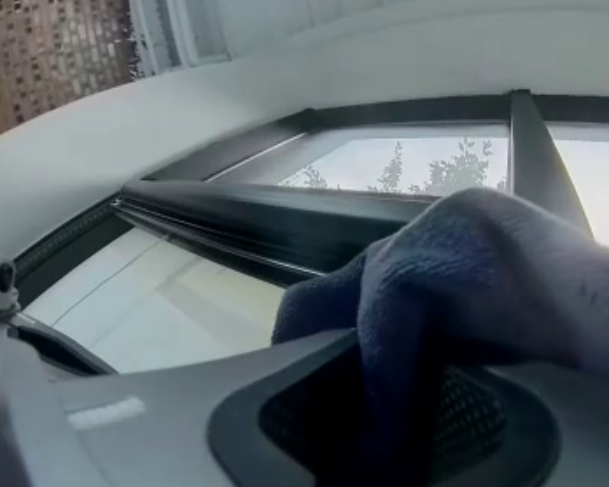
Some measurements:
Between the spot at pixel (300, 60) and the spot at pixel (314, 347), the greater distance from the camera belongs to the spot at pixel (300, 60).
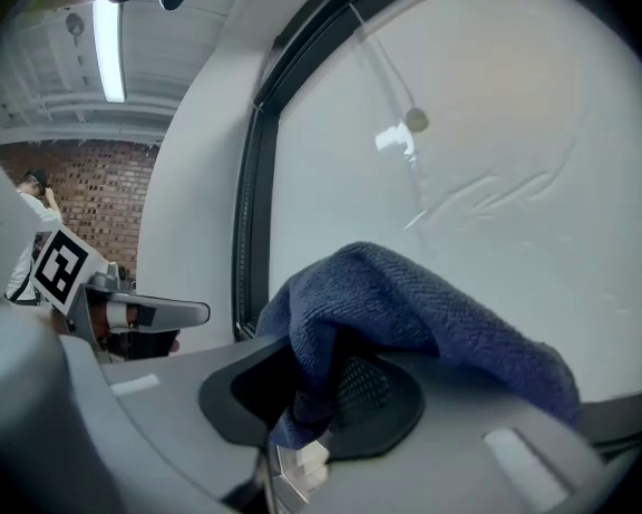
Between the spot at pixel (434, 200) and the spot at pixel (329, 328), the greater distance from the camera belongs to the spot at pixel (434, 200).
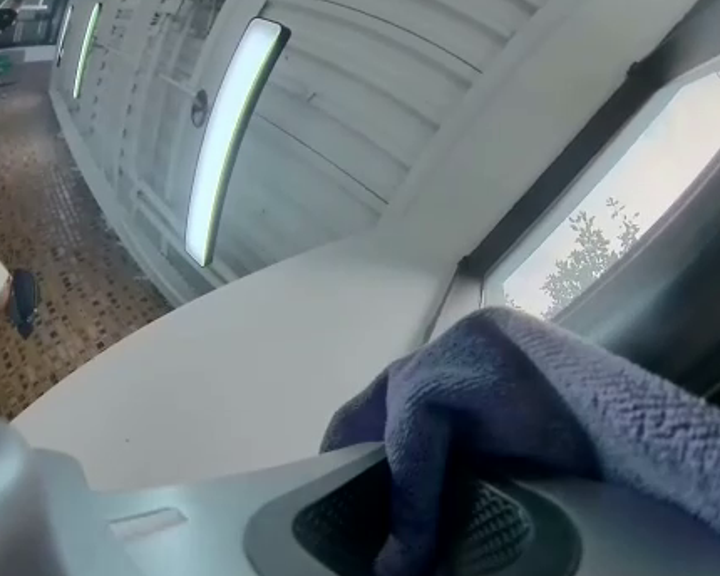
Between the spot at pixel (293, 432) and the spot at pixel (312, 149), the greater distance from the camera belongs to the spot at pixel (312, 149).
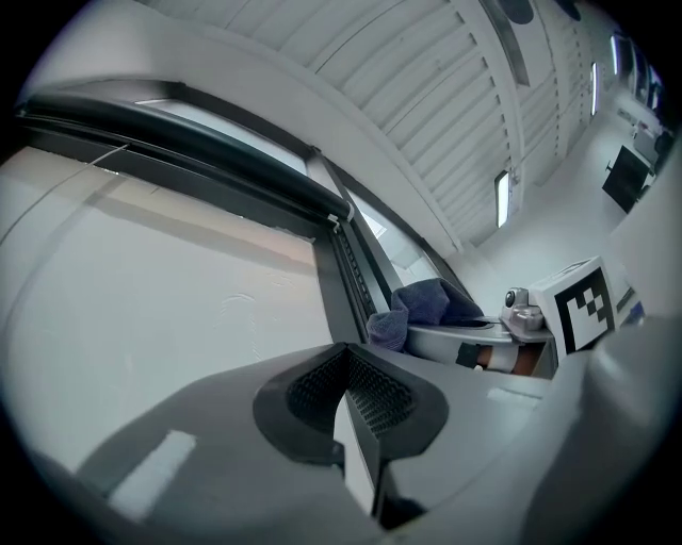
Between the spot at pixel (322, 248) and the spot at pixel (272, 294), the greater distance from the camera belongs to the spot at pixel (322, 248).
